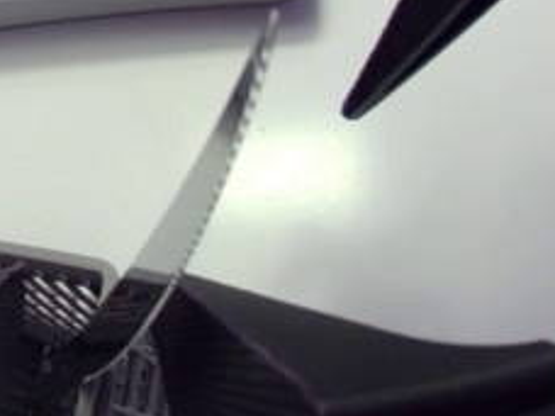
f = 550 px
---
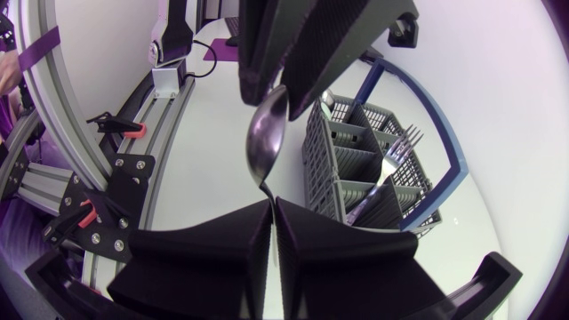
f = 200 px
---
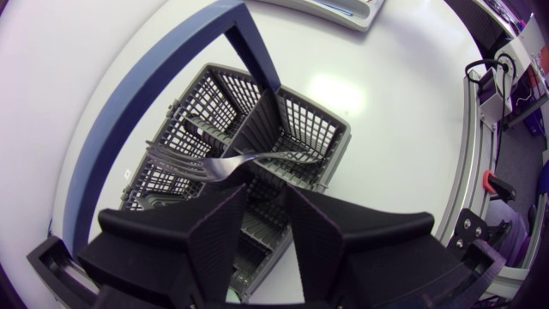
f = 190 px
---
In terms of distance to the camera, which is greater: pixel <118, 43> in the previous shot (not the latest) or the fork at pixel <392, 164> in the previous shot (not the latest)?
Pixel <118, 43> in the previous shot (not the latest) is the farther one.
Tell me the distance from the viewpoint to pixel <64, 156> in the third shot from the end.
It's roughly 29.1 cm from the lens.
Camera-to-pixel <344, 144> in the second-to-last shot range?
It's 29.1 cm away.
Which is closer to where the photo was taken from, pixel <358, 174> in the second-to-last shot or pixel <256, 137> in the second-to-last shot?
Pixel <256, 137> in the second-to-last shot, by the look of it.
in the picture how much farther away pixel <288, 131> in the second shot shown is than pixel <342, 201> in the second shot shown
23.2 cm.
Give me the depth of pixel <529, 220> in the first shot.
About 24.9 cm.
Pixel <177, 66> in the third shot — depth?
6.5 cm, roughly.
